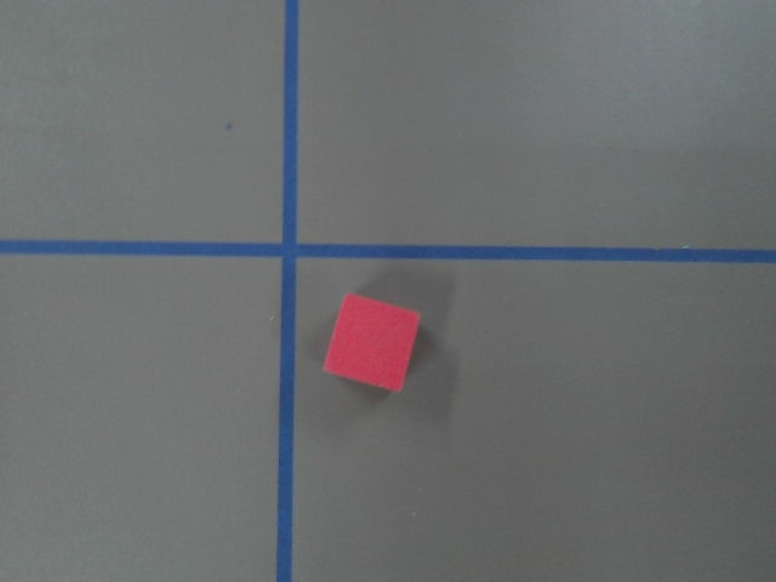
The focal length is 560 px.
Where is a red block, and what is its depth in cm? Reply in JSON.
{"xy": [370, 348], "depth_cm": 33.0}
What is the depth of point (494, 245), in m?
0.39
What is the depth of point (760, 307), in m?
0.40
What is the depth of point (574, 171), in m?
0.40
